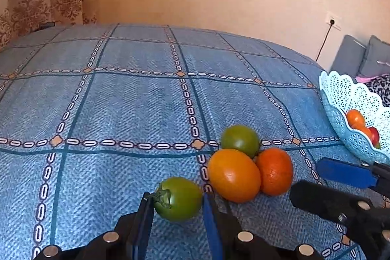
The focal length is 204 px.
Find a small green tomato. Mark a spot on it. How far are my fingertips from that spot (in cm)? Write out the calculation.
Where the fingertips would meet: at (177, 199), depth ≈ 13.1 cm
Small green tomato: at (178, 198), depth ≈ 11.2 cm
Ahead = object depth − fingertip depth = 11.2 − 13.1 = -1.9 cm
Right of the fingertips ≈ 0.1 cm
Down from the fingertips ≈ -0.5 cm
Straight-line distance = √(ahead² + right² + down²) = √((-1.9)² + 0.1² + (-0.5)²) = 2.0 cm
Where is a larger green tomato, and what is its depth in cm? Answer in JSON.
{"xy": [240, 140], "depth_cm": 16.3}
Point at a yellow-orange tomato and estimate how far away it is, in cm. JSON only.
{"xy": [234, 175], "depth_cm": 13.7}
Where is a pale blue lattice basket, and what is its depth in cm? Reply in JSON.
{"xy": [342, 93], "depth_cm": 28.2}
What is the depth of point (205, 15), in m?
0.97
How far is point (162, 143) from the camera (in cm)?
18.1
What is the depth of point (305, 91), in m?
0.30
